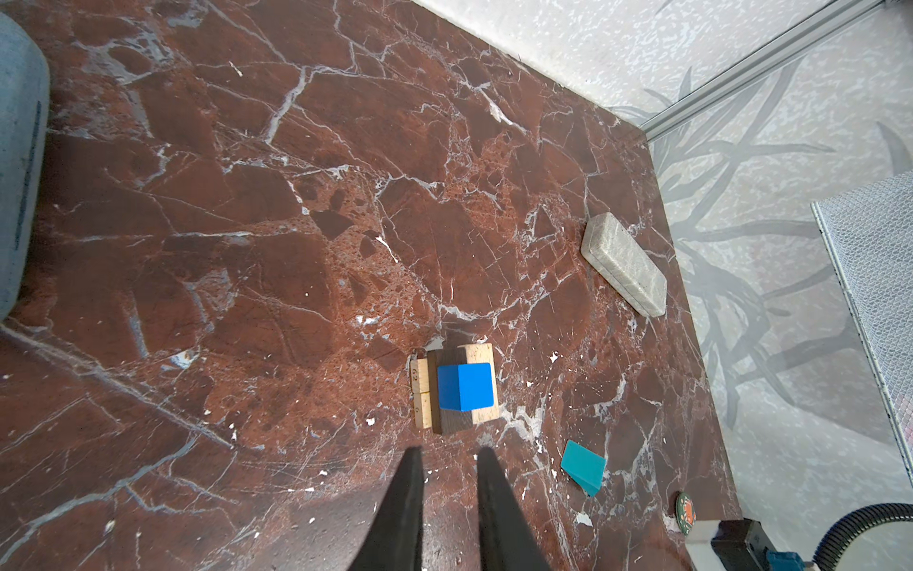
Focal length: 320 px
gripper axis vs the blue cube at x=464, y=381: inside 1 inch? No
How much more forward travel do the fingers need to be level with the blue cube at x=464, y=381? Give it in inches. Leave out the unit. 4.4
